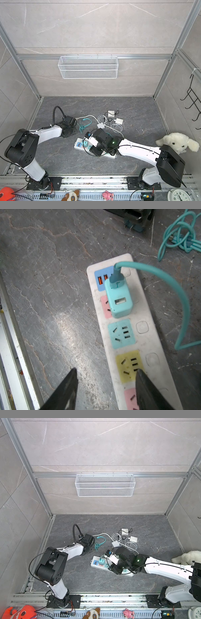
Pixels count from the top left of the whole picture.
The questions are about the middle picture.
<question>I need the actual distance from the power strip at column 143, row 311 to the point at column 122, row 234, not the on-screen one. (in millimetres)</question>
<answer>About 160mm, straight-line.</answer>
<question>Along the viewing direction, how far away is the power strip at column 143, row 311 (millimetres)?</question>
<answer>Maybe 161mm.</answer>
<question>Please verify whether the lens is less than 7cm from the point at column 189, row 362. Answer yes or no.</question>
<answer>No</answer>
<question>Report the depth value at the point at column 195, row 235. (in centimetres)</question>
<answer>18.6cm.</answer>
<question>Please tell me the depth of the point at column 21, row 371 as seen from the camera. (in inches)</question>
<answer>The point at column 21, row 371 sits about 8.3in away.</answer>
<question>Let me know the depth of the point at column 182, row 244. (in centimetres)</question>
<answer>Depth: 19.4cm.</answer>
